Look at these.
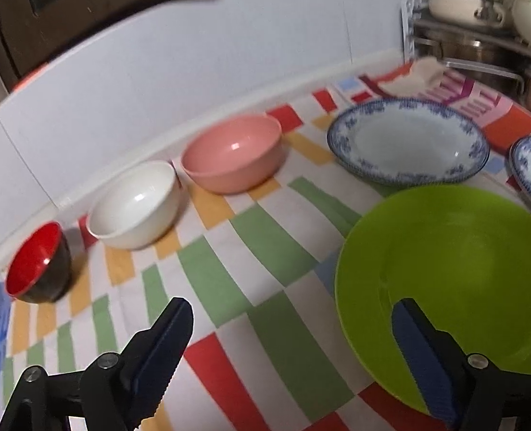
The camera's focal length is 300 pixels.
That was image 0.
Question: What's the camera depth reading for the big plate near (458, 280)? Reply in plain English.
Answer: From where the picture was taken, the big plate near (458, 280) is about 8 inches away.

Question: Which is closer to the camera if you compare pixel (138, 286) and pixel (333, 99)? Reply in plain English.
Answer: Of pixel (138, 286) and pixel (333, 99), the camera is closer to pixel (138, 286).

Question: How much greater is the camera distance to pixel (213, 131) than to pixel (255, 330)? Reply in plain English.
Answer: Compared with pixel (255, 330), pixel (213, 131) is farther from the lens by 6 inches.

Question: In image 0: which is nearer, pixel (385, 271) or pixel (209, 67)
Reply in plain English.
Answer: Looking at pixel (385, 271) and pixel (209, 67), the camera sits closer to pixel (385, 271).

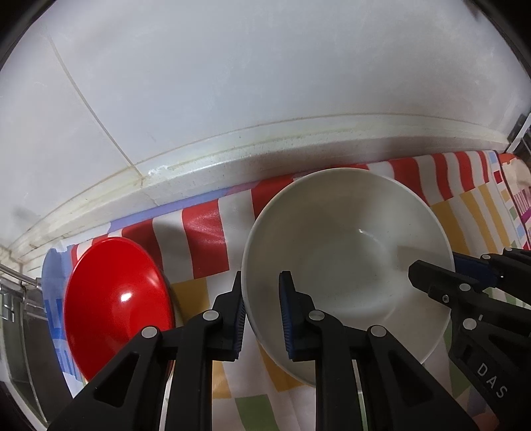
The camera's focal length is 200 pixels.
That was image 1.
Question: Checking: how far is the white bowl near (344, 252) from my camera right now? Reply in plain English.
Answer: The distance between the lens and the white bowl near (344, 252) is 5 inches.

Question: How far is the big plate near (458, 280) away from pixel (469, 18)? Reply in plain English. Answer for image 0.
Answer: The straight-line distance between the big plate near (458, 280) and pixel (469, 18) is 18 inches.

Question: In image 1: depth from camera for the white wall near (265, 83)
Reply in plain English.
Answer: Along the camera's viewing axis, the white wall near (265, 83) is 5 inches out.

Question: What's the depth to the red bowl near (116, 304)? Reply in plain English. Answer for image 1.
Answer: The red bowl near (116, 304) is at a depth of 5 inches.

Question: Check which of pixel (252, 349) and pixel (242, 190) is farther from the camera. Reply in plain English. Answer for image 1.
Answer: As for pixel (252, 349) and pixel (242, 190), the farther away is pixel (242, 190).

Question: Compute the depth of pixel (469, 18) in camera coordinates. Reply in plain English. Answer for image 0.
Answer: Pixel (469, 18) lies at roughly 13 inches from the camera.

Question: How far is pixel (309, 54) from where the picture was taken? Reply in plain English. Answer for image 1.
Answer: The picture puts pixel (309, 54) at a depth of 4 inches.

